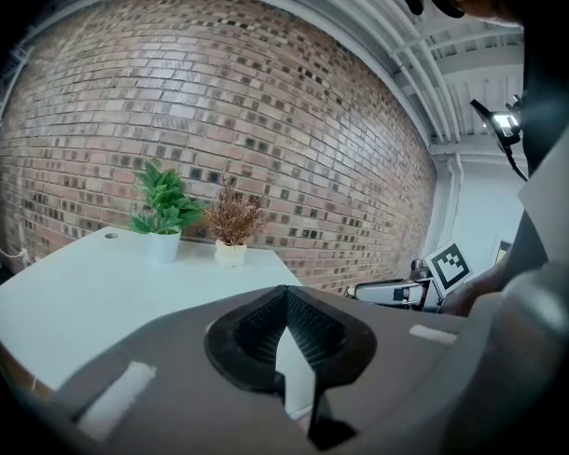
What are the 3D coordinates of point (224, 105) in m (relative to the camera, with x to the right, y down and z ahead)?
(-0.256, -0.515, 0.450)

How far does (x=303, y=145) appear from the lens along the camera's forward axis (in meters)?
0.644

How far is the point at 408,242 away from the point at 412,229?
0.637ft

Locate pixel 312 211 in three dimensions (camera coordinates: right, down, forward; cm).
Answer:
(15.7, -9.0, 76.0)

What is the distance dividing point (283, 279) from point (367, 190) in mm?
882

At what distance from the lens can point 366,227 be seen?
1002mm

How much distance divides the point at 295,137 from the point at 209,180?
45.1cm

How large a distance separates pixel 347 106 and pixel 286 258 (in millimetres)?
1030

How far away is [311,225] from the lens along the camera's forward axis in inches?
30.61

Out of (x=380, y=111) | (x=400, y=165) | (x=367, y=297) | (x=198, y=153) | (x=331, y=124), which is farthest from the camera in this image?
(x=400, y=165)

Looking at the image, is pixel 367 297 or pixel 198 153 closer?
pixel 367 297

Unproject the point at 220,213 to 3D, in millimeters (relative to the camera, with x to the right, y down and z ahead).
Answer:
(-186, -41, 387)

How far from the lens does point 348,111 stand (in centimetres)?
69.5

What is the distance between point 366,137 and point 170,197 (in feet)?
3.783

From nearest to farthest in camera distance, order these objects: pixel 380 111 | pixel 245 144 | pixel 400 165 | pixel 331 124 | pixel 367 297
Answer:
pixel 367 297 → pixel 245 144 → pixel 331 124 → pixel 380 111 → pixel 400 165

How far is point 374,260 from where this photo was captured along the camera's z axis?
1.181 m

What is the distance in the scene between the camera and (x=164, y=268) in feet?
1.042

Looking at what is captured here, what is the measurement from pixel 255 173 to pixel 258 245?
0.340m

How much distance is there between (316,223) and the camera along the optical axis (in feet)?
2.593

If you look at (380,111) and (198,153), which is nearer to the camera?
(198,153)

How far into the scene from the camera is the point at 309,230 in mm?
781

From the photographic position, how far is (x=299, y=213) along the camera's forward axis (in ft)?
2.398

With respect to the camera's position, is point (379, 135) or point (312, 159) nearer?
point (312, 159)
